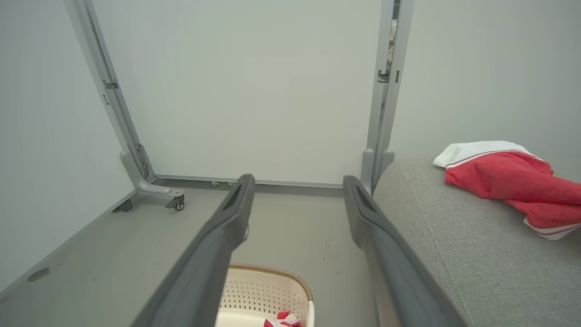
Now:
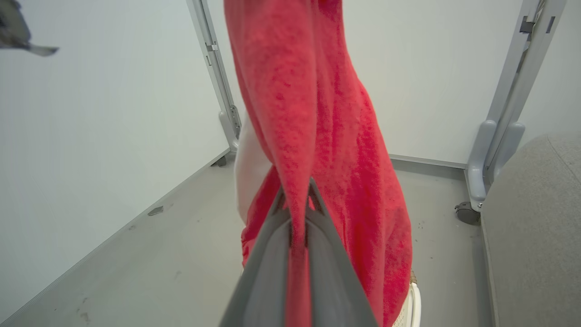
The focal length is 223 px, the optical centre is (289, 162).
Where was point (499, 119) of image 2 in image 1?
[375, 147]
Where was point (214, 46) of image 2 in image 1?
[114, 84]
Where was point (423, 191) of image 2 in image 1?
[328, 213]
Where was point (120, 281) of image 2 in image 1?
out of view
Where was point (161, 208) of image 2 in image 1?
[47, 269]
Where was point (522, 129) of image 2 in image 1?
[392, 154]
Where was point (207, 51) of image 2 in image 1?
[105, 89]
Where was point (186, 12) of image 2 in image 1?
[78, 50]
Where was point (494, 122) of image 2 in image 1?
[372, 150]
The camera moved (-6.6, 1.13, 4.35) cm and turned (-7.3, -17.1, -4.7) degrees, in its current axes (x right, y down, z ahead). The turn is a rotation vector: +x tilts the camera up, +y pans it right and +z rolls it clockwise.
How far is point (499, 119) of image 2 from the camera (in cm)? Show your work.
In image 1: (375, 147)
Lens distortion: too large to triangulate
Depth by eye ≈ 61.5 cm
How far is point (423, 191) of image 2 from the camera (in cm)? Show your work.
In image 1: (328, 213)
Lens distortion: small
With the camera's turn undone = (328, 213) rotated by (7.3, 17.1, 4.7) degrees = (397, 193)
Disparity in x = 397 - 423 = -26 px
Pixels from centre = 397 - 289 = 108 px
Depth = (focal length * move right - pixels from centre * move ahead) / disparity = (223 * (-6.6) - 108 * 4.35) / (-26) = (-1471.8 - 469.8) / (-26) = -1941.6 / (-26) = 74.7 cm
